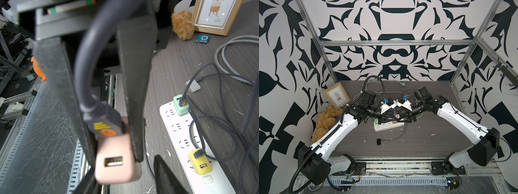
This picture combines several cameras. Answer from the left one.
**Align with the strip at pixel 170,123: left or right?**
Right

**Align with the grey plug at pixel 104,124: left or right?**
Left

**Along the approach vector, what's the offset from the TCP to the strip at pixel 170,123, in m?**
About 0.187 meters

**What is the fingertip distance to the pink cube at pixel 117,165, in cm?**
About 2.9 centimeters

